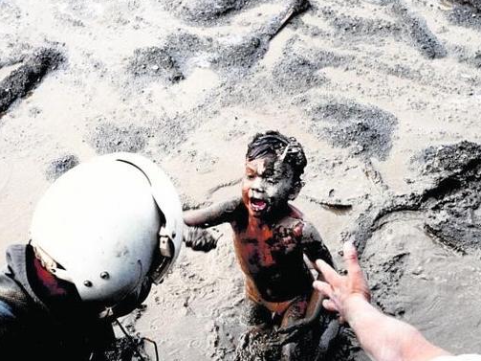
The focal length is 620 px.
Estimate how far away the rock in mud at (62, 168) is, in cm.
549.6
